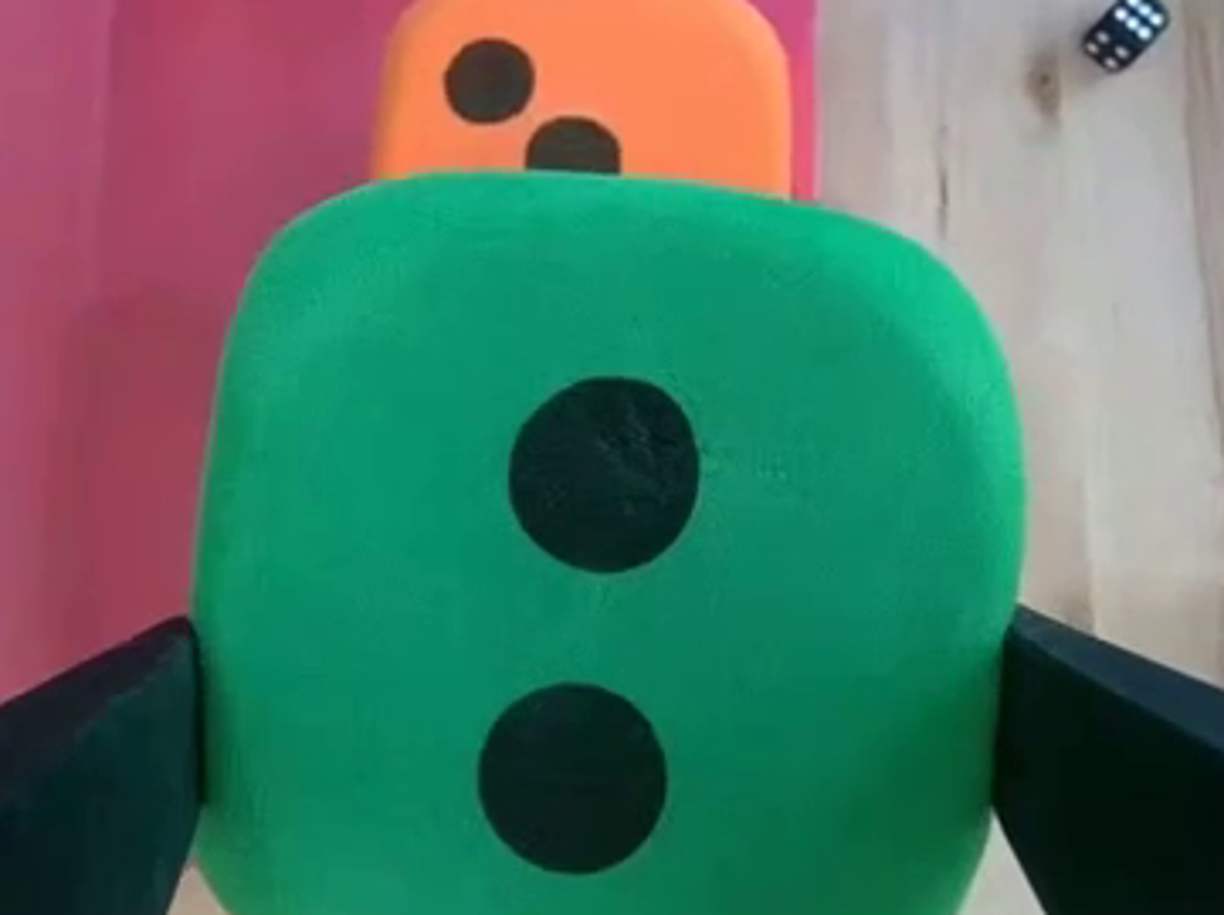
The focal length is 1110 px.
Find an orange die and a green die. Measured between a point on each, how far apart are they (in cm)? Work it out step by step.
Orange die: at (571, 66), depth ≈ 20.7 cm
Green die: at (601, 604), depth ≈ 9.8 cm
Gap in the image plane ≈ 8.9 cm
Depth gap = 20.7 - 9.8 = 10.9 cm
Distance = sqrt(gap in the image plane^2 + depth gap^2) = sqrt(8.9^2 + 10.9^2) = 14.1 cm
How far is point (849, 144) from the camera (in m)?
0.287
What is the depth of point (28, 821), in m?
0.072
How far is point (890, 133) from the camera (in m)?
0.286
